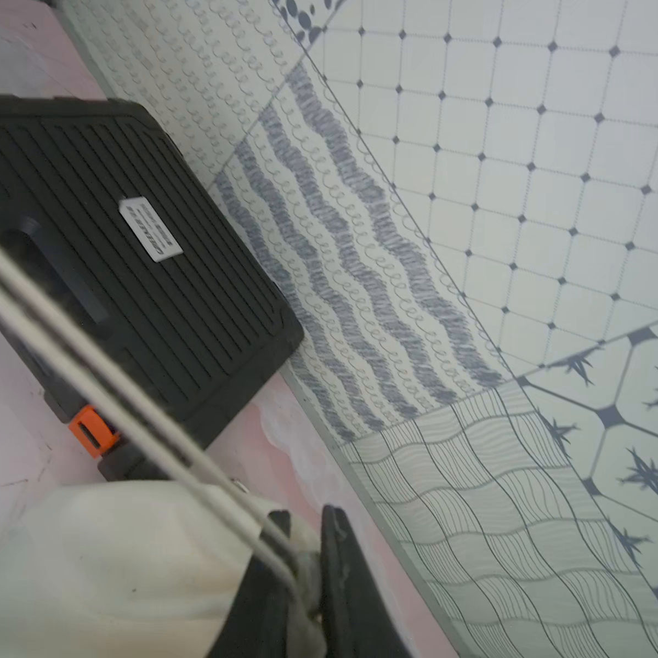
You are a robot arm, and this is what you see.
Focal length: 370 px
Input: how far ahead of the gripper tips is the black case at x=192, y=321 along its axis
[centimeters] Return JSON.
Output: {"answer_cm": 27.5}
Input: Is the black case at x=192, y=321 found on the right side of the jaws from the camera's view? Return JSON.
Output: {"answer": false}
